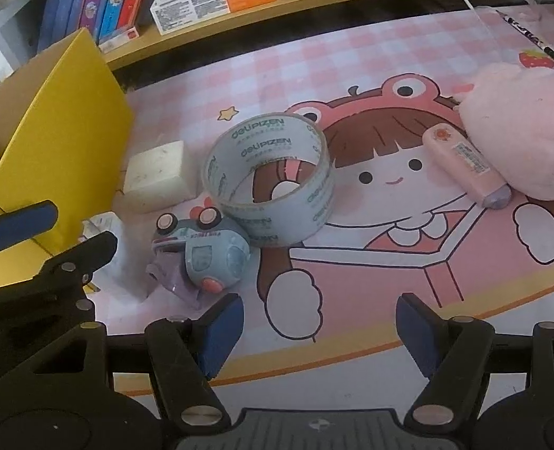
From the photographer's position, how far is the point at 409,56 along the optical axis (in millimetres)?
335

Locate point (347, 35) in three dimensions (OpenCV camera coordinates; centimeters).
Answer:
(7.3, -20.5, 38.4)

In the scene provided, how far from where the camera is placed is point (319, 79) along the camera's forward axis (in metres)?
0.345

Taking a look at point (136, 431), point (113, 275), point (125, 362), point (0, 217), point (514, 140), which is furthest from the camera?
point (113, 275)

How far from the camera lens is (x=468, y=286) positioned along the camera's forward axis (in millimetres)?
202

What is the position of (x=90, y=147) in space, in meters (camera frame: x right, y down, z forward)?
(-0.158, -0.063, 0.301)

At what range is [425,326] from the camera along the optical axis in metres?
0.097

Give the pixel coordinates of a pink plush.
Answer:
(530,136)

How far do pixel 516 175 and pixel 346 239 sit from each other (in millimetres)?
113

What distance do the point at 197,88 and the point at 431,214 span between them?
27.6 cm

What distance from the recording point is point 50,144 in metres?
0.246

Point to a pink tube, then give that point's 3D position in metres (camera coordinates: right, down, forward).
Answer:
[467, 163], at (0.121, -0.039, 0.229)

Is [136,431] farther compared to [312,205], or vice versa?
[312,205]

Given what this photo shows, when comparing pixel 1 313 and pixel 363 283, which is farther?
pixel 363 283

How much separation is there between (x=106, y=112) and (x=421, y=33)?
323mm

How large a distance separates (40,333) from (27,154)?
0.152m

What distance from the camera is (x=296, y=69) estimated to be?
0.364 m

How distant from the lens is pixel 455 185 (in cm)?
24.3

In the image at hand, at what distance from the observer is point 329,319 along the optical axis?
0.216 meters
